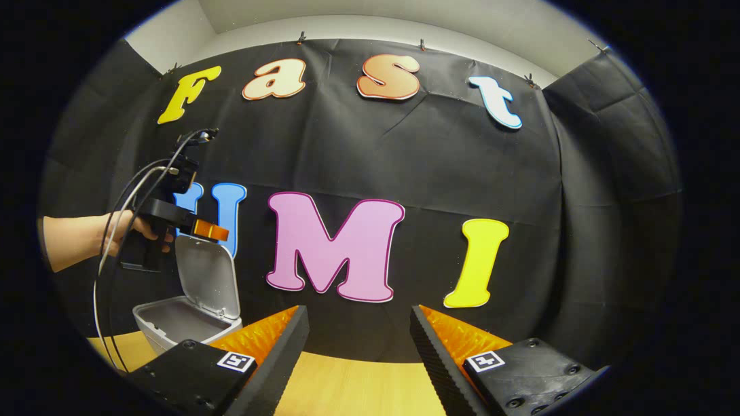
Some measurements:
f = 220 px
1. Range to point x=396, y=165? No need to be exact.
562 millimetres.
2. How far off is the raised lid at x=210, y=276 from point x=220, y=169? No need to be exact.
388 millimetres.
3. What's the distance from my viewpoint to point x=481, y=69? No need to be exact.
618 millimetres.
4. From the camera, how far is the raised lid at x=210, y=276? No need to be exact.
328 millimetres.
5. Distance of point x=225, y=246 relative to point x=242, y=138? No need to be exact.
378 millimetres.
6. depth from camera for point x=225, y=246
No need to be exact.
532 millimetres.
